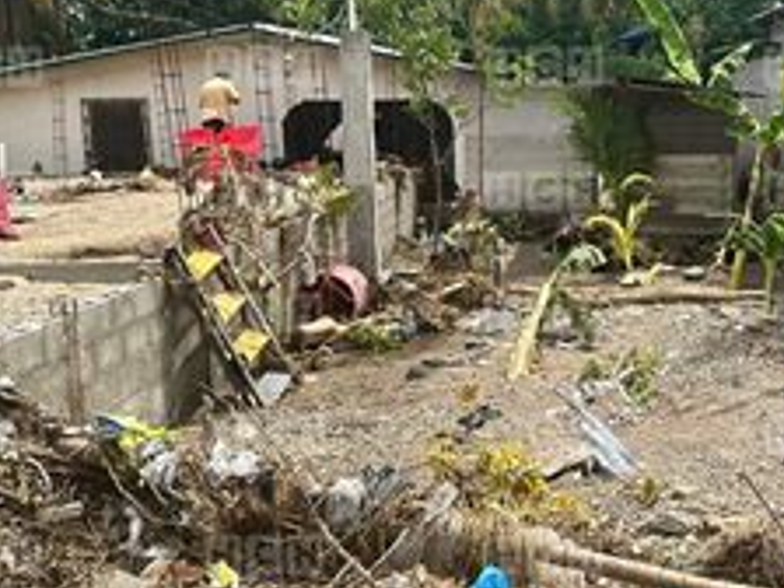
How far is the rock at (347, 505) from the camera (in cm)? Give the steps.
Endpoints: (345, 477), (345, 528)
Actual size ≈ 25.1 cm
Apparent size = 528 − 477 = 51 px
Focal length ≈ 1060 px
Distance = focal length × actual size ÷ apparent size = 1060 × 25.1 ÷ 51 = 521.7 cm
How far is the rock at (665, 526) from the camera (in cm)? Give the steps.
Endpoints: (641, 524), (697, 526)
Actual size ≈ 30.0 cm
Apparent size = √((697 − 641)² + (526 − 524)²) = 56 px
Distance = focal length × actual size ÷ apparent size = 1060 × 30.0 ÷ 56 = 567.9 cm
